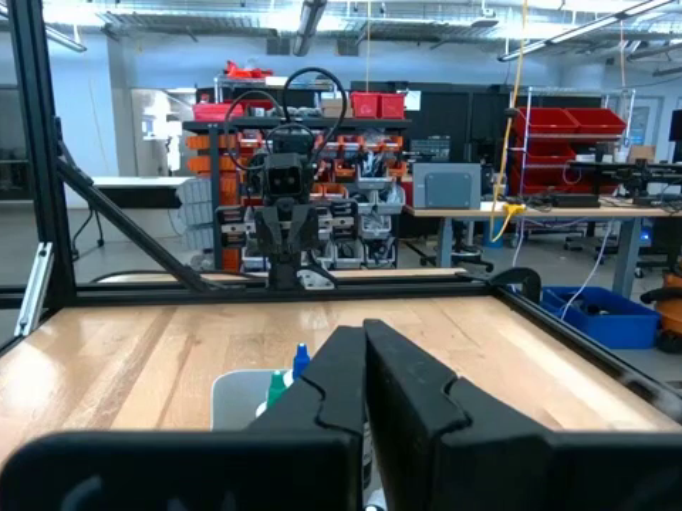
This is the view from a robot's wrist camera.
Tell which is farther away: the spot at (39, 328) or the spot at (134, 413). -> spot at (39, 328)
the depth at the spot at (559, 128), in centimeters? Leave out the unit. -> 401.9
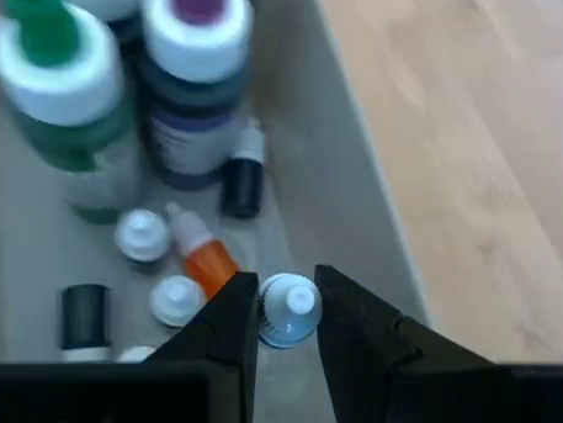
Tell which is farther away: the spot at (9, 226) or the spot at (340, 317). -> spot at (9, 226)
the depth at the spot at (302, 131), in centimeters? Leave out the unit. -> 16.6
